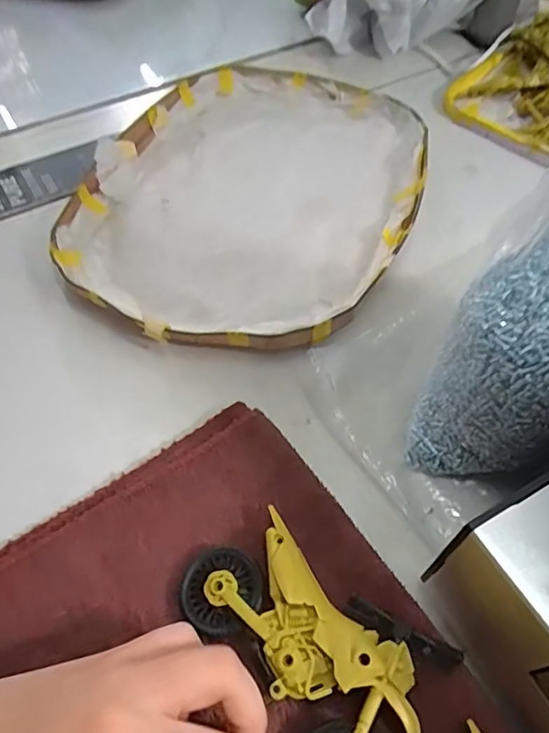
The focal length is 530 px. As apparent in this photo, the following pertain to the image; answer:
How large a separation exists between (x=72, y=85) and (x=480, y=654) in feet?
3.190

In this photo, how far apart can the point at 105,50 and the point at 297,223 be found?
22.09 inches

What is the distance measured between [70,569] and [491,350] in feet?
0.700

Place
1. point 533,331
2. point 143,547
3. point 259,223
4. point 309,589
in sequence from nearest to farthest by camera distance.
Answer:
point 533,331, point 309,589, point 143,547, point 259,223

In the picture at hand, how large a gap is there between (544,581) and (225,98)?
17.99 inches

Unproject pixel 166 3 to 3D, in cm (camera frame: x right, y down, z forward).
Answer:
(-13.2, -44.4, 64.3)

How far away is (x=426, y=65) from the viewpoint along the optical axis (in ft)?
1.730

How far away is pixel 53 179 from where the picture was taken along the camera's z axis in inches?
17.38

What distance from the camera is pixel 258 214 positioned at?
1.285 ft

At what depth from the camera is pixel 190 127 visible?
1.485 feet

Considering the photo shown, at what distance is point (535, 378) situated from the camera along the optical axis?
20.6cm

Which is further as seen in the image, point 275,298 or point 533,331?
point 275,298

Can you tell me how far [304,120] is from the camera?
18.14 inches

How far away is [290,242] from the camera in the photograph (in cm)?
37.3

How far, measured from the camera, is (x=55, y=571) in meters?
0.246

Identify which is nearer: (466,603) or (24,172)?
(466,603)

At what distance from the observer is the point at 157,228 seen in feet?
1.286

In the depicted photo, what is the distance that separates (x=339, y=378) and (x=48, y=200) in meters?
0.273

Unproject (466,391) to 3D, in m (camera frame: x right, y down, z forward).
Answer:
(0.088, 0.011, 0.241)

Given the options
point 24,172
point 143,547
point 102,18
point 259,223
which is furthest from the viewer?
point 102,18

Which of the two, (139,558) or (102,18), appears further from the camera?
(102,18)

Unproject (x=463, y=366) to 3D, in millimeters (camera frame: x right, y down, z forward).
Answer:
(85, 0, 237)

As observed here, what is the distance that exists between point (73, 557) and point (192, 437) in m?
0.082
